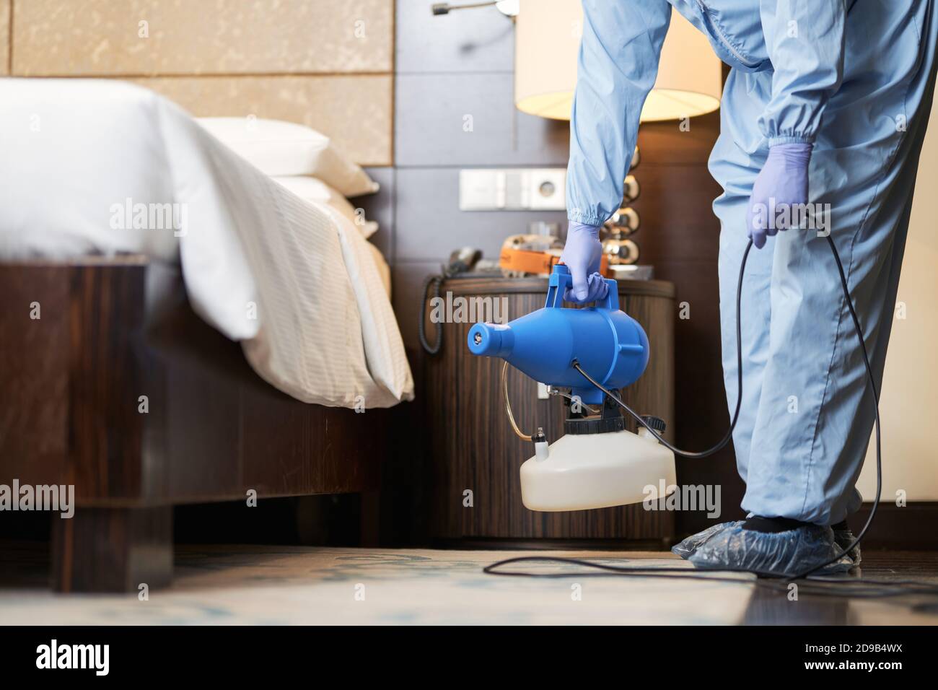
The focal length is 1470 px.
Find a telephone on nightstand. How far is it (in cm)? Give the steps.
Location: (449, 271)
Edges: (421, 343), (472, 247)
Span in pixels = √((472 - 421)² + (343 - 247)²) = 109 px
True span ≈ 28.0 cm
Depth = focal length · true span / span in pixels = 1470 · 28.0 / 109 = 377.6 cm
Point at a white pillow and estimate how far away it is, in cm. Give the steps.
Location: (290, 151)
Edges: (196, 118), (376, 183)
Span in pixels = √((376 - 196)² + (183 - 118)²) = 191 px
True span ≈ 48.3 cm
Depth = focal length · true span / span in pixels = 1470 · 48.3 / 191 = 371.7 cm
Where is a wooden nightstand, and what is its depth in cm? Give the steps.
Location: (493, 441)
Edges: (434, 537), (649, 281)
Span in pixels = √((649 - 434)² + (537 - 281)²) = 334 px
True span ≈ 78.4 cm
Depth = focal length · true span / span in pixels = 1470 · 78.4 / 334 = 345.1 cm
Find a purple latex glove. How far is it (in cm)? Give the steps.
Location: (778, 190)
Edges: (754, 244), (798, 143)
Span in pixels = √((798 - 754)² + (244 - 143)²) = 110 px
True span ≈ 19.0 cm
Depth = focal length · true span / span in pixels = 1470 · 19.0 / 110 = 253.9 cm
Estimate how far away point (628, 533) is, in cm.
339.9
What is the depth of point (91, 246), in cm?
233.9
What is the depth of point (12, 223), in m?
2.353
